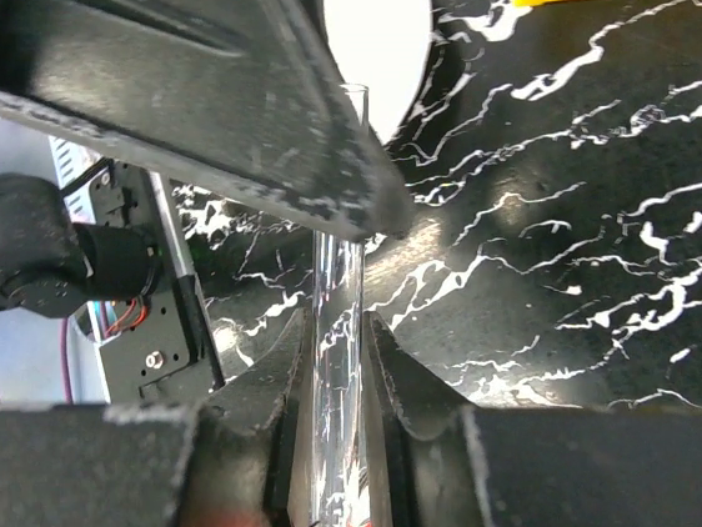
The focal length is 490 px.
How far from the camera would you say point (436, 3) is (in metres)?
0.32

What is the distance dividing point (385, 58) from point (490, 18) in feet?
0.23

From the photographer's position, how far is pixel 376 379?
3.63 inches

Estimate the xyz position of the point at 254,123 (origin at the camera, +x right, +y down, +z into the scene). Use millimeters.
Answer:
(-16, -23, 79)

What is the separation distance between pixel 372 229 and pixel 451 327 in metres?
0.24

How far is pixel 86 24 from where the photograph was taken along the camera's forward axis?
0.08 meters

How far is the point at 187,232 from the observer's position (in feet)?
1.35

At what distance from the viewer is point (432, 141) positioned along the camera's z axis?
0.32 meters

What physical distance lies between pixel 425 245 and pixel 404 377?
0.23 m

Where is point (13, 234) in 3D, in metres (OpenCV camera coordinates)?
(-0.210, -0.018, 0.298)

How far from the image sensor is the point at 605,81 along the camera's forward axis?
276 millimetres

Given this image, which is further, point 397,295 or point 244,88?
point 397,295

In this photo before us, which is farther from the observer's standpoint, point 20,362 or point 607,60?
point 20,362

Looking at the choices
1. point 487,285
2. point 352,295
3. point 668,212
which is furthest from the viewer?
point 487,285

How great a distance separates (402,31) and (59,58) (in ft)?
0.83

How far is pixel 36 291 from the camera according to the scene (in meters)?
0.31

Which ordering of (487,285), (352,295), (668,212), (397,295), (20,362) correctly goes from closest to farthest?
(352,295), (668,212), (487,285), (397,295), (20,362)

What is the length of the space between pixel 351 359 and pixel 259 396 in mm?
59

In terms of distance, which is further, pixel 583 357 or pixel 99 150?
pixel 583 357

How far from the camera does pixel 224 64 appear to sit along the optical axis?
7.8cm

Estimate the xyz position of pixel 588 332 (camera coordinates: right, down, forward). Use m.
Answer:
(0.132, 0.039, 0.273)

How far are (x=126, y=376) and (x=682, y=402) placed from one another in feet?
1.33

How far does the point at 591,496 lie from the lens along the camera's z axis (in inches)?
1.20
